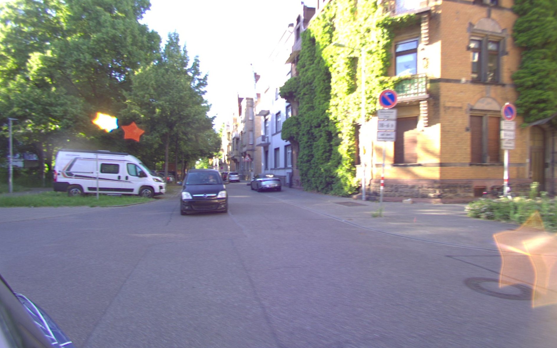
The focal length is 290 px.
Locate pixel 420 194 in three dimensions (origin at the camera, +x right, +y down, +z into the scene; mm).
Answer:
(6127, 863, 12755)

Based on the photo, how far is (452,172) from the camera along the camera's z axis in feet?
41.5

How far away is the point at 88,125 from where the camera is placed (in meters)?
20.3

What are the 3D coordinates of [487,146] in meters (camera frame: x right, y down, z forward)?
(9.37, -1.18, 13.27)

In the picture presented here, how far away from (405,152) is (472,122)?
10.2 feet

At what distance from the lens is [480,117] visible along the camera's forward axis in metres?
13.1

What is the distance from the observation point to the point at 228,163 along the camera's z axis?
73743 mm

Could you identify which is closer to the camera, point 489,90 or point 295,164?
point 489,90

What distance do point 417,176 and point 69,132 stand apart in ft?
71.9

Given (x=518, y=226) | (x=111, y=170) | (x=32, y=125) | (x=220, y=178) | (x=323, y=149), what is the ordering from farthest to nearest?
1. (x=32, y=125)
2. (x=323, y=149)
3. (x=111, y=170)
4. (x=220, y=178)
5. (x=518, y=226)

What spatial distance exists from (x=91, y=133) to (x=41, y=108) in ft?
10.4

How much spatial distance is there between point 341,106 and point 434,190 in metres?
6.29

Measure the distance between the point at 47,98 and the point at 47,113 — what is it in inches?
41.7

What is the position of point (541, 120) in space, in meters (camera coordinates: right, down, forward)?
(12.54, -2.48, 14.13)

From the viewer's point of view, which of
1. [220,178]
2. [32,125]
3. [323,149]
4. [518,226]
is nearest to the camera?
[518,226]

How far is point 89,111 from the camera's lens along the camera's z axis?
20878 mm

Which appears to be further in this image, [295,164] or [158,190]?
[295,164]

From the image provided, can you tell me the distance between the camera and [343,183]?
52.2ft

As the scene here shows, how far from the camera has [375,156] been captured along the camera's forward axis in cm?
1377

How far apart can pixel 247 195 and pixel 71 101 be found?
14057mm

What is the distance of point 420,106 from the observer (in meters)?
12.8

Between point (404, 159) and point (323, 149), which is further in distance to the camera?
point (323, 149)

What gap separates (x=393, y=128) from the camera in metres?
9.45
